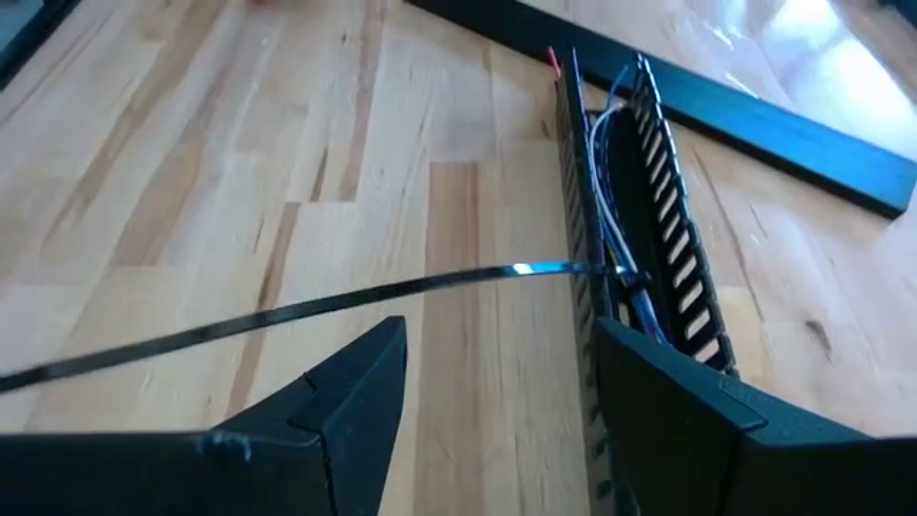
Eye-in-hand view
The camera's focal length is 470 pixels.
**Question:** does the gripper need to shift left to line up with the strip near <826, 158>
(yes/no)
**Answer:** No.

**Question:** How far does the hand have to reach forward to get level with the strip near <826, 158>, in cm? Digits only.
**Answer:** 20.6

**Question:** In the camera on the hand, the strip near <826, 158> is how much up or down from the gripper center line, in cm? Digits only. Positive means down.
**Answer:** -1.2

